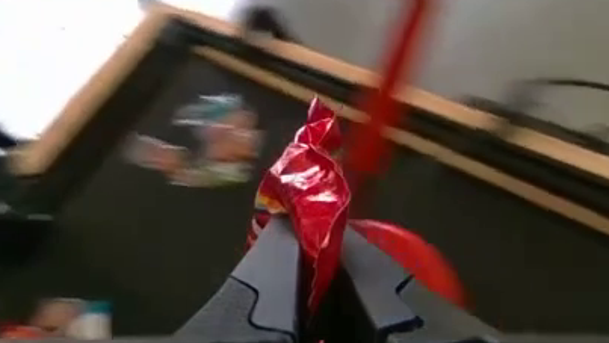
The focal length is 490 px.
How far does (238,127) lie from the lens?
1.786 feet

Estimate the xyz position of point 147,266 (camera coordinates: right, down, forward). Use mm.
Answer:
(-167, 101, 511)

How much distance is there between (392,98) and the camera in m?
0.280

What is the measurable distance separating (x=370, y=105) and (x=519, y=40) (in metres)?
1.434

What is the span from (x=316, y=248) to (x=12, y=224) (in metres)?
0.616

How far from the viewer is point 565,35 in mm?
1472

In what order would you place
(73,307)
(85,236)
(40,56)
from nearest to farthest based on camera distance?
(73,307), (85,236), (40,56)

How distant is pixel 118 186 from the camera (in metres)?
0.589

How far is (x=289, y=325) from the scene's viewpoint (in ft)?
0.201

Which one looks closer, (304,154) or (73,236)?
(304,154)

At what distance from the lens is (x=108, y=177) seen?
60.5cm

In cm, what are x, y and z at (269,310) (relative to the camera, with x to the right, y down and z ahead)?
(-0.5, 1.8, 6.5)

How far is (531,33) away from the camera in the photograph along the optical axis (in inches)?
59.98

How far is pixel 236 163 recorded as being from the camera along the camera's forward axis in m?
0.524

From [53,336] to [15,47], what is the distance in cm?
214.9

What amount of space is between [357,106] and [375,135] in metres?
0.210

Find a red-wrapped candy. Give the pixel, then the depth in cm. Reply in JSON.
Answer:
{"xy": [307, 189], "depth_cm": 9.2}

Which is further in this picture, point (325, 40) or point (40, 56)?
point (40, 56)
